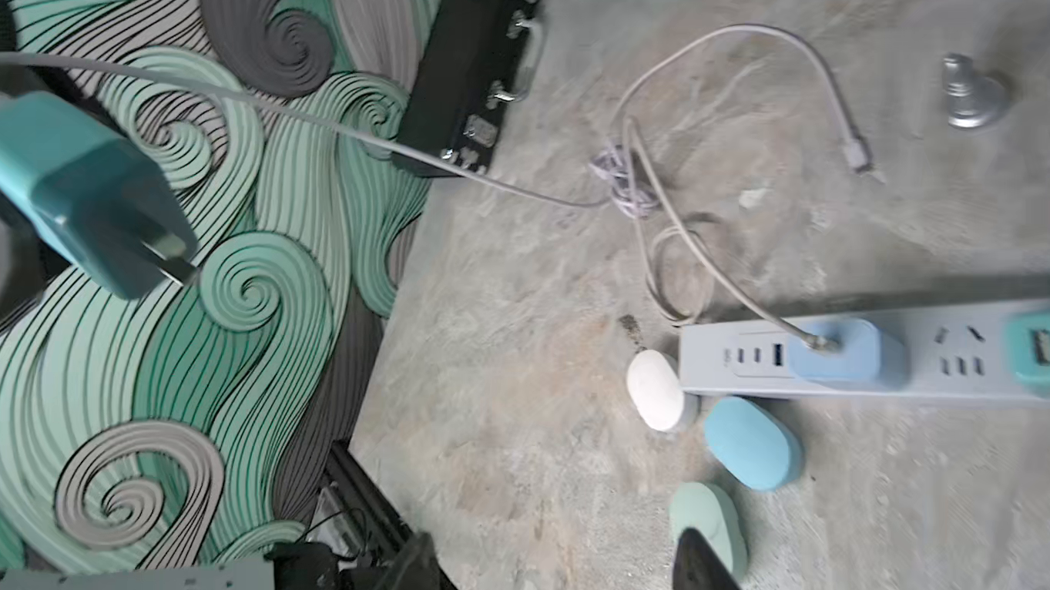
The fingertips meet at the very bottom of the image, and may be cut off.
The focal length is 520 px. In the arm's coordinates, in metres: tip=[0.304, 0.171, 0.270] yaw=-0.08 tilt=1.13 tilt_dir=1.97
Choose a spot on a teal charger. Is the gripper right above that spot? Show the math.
Teal charger: at (95, 198)
Where the gripper would land: (922, 551)
Offset right in the picture ≈ -0.098 m
Offset up in the picture ≈ 0.081 m
Picture right, in the arm's axes = (cos(yaw), sin(yaw)) = (cos(-0.08), sin(-0.08)) = (0.997, -0.080)
Picture up, in the arm's axes = (-sin(yaw), cos(yaw)) = (0.080, 0.997)
Move = offset right × picture right + offset up × picture up = -0.098 × (0.997, -0.080) + 0.081 × (0.080, 0.997) = (-0.091, 0.089) m
New position = tip + move = (0.304, 0.171) + (-0.091, 0.089) = (0.213, 0.260) m
Distance to move = √((-0.091)² + 0.089²) = 0.127 m
Lined up (within 0.02 m)? 0.127 ≥ 0.02, so no
